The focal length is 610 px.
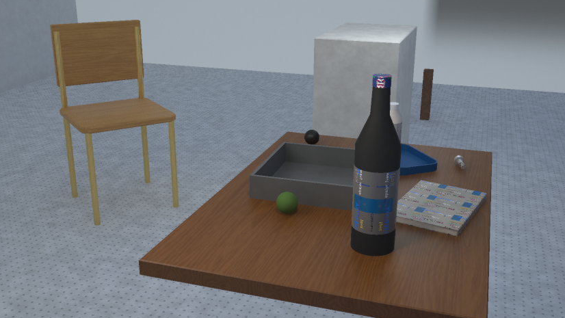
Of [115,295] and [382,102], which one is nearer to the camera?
[382,102]

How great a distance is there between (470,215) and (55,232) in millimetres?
2065

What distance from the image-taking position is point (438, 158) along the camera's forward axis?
151.5cm

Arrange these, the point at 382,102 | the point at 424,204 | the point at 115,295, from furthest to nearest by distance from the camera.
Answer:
1. the point at 115,295
2. the point at 424,204
3. the point at 382,102

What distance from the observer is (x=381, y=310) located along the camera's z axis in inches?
35.57

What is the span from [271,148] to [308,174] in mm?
218

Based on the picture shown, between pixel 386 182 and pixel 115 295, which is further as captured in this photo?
pixel 115 295

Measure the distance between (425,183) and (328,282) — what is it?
1.496 feet

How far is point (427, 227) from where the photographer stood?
1131 millimetres

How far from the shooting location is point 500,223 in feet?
9.214

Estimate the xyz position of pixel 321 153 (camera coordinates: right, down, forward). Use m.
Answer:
(0.091, -0.013, 1.443)

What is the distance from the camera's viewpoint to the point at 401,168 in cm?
139.5

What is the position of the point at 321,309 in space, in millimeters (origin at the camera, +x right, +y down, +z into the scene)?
(135, 525, 2135)

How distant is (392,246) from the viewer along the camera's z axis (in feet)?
3.425

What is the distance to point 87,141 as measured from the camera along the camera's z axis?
2.643 meters

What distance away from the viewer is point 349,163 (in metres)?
1.430

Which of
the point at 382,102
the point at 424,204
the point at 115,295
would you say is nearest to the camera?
the point at 382,102

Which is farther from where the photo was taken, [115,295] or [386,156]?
[115,295]

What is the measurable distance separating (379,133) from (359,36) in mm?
1823

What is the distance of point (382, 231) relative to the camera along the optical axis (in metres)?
1.019

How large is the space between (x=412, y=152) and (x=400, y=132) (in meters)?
0.072

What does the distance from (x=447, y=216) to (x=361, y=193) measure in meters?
0.240

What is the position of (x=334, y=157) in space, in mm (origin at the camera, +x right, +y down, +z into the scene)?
(123, -3, 1437)
